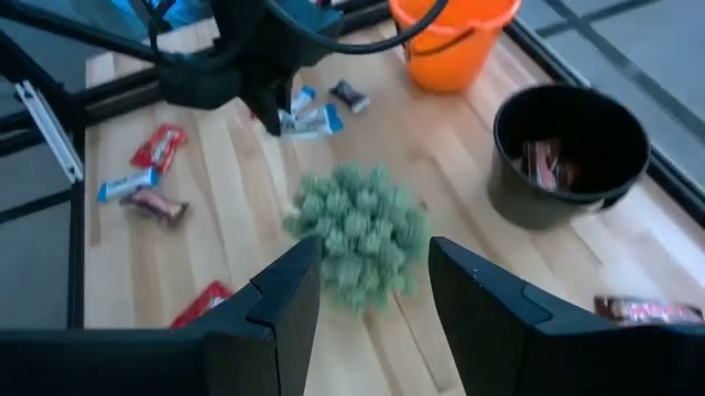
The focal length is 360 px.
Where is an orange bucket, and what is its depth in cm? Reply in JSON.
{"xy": [448, 48], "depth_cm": 45.2}
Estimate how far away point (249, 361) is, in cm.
4.9
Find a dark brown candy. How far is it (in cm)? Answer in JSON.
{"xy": [145, 201], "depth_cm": 48.4}
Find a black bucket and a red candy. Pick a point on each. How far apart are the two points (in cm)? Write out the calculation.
Black bucket: pixel (568, 113), depth ≈ 41.1 cm
Red candy: pixel (155, 152), depth ≈ 54.1 cm
Offset in the image plane ≈ 54.9 cm
Depth offset = 54.1 - 41.1 = 13.0 cm
Straight-line distance = sqrt(offset in the image plane^2 + depth offset^2) = sqrt(54.9^2 + 13.0^2) = 56.4 cm
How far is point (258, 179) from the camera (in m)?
0.51
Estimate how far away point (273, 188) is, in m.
0.50
